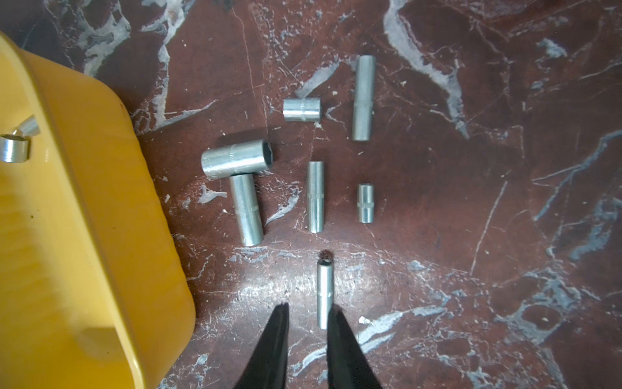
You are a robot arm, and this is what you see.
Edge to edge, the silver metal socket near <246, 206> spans 1.7 centimetres.
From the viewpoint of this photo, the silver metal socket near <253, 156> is 14.5 centimetres away.
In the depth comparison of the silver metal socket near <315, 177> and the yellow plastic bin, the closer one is the silver metal socket.
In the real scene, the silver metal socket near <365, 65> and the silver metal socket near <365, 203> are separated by 7.9 centimetres, point to point.
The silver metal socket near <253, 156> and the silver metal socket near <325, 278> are 9.4 centimetres apart.
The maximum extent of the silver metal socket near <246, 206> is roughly 4.8 centimetres.
